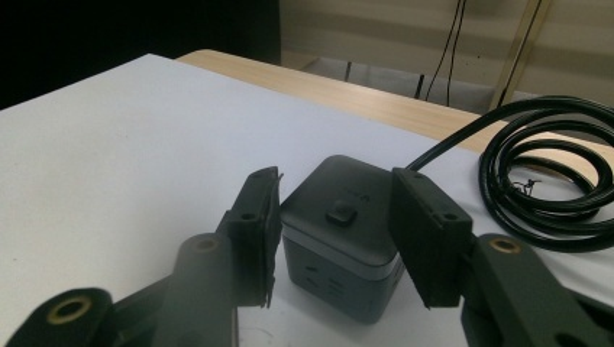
Q: What depth would a depth sensor at the camera report for the black cube-shaped power adapter near (341, 233)?
a) 5.1 cm
b) 3.0 cm
c) 8.4 cm
d) 14.1 cm
A: d) 14.1 cm
Q: What depth would a depth sensor at the camera report for the spot at pixel (210, 75)?
a) 41.6 cm
b) 17.7 cm
c) 27.2 cm
d) 63.8 cm
A: a) 41.6 cm
Q: What depth would a depth sensor at the camera report for the spot at pixel (184, 168)?
a) 27.3 cm
b) 56.1 cm
A: a) 27.3 cm
Q: What depth would a depth sensor at the camera report for the spot at pixel (314, 97)?
a) 104.7 cm
b) 39.6 cm
c) 64.4 cm
d) 170.2 cm
A: b) 39.6 cm
